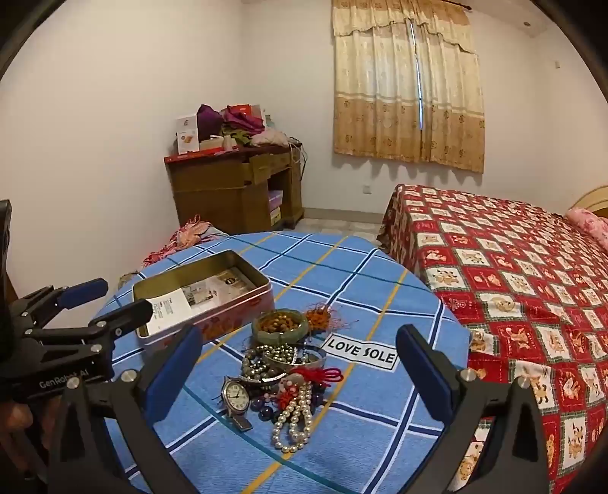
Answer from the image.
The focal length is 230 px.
camera to the point at (152, 275) distance pls
Report lengths in centimetres. Roughly is fine. Write numbers in words. forty-one centimetres
depth of the point at (325, 372)
Report lengths in centimetres. Roughly is fine. Write numbers in words. twenty centimetres
Say whether the point at (440, 381) sits closer to the lens than the point at (460, 129) does. Answer yes or no. yes
Tell me the distance from the viewpoint to the point at (123, 313). Report lengths in centimetres. Roughly is fine. Write numbers in words. twelve centimetres
For the log: distance between the point at (325, 372) and the point at (266, 91)? Report lengths in centimetres. Roughly is fine. Write numbers in words. two hundred forty-seven centimetres
Camera distance of the point at (266, 91)? Report lengths in centimetres. Roughly is fine. Write numbers in words. one hundred eighty-eight centimetres
Could you estimate how far the point at (309, 155) is from the camera? Report lengths in centimetres. Roughly is fine. Write numbers in words. two hundred fourteen centimetres
Distance between the point at (440, 381) and the point at (460, 129) please
Report lengths in centimetres. Roughly is fine. Write numbers in words. two hundred thirty-four centimetres
